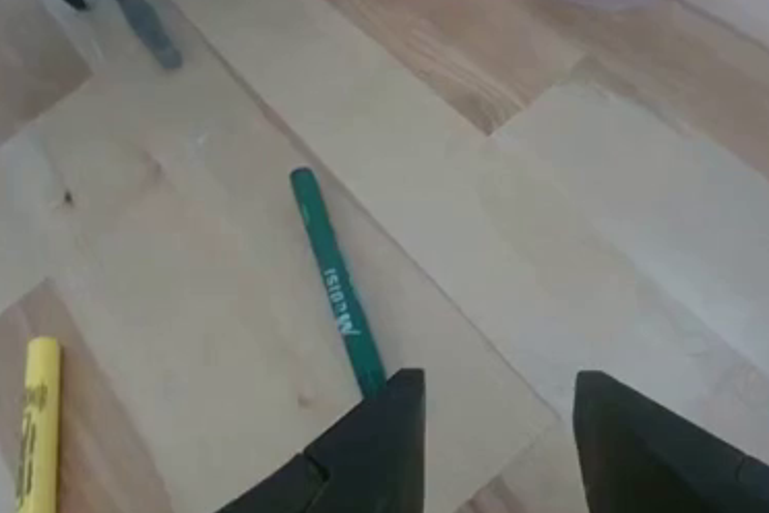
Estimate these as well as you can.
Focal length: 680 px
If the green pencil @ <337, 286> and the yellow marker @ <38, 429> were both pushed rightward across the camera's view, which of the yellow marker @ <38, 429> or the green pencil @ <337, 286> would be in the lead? the green pencil
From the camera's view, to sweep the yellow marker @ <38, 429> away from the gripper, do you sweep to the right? no
